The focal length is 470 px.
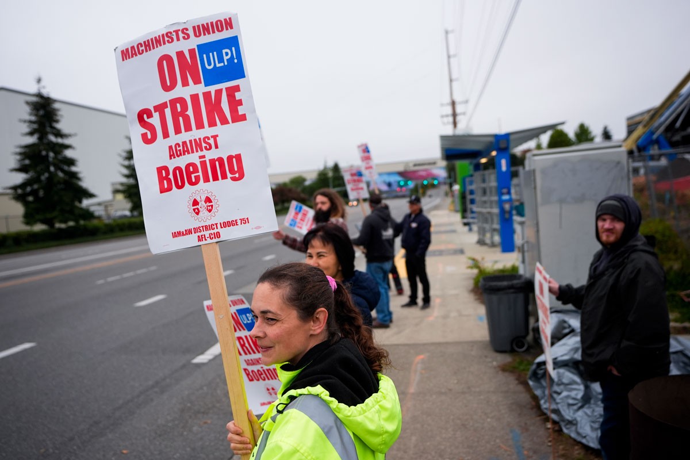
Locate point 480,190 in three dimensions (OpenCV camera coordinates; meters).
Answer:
(4.19, -1.24, 14.40)

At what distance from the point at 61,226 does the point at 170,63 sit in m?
40.4

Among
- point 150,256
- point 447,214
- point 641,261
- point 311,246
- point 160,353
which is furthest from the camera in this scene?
point 447,214

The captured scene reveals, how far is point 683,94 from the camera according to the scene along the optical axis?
446 inches

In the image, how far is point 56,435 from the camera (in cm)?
428

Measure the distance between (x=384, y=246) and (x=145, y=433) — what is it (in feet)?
12.7

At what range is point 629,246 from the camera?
2773 mm

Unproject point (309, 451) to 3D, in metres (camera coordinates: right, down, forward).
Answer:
(-0.09, 0.58, 1.22)

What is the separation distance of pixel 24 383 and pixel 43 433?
1.55 metres

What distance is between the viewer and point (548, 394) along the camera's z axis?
374 cm

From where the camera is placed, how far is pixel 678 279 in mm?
6309

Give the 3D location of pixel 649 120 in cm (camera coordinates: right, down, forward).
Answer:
(917, -330, 1402)

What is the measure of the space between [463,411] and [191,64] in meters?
3.57

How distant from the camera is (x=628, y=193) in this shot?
517 cm

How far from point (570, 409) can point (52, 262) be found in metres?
20.6

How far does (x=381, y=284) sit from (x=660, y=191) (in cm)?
505

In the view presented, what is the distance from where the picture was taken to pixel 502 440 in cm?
363

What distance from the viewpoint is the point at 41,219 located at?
35219 millimetres

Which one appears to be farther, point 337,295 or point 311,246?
point 311,246

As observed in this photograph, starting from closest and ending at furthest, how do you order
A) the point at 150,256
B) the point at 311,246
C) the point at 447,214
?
the point at 311,246
the point at 150,256
the point at 447,214

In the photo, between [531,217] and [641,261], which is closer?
[641,261]

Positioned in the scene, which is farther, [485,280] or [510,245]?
[510,245]

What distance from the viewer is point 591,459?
10.7 feet
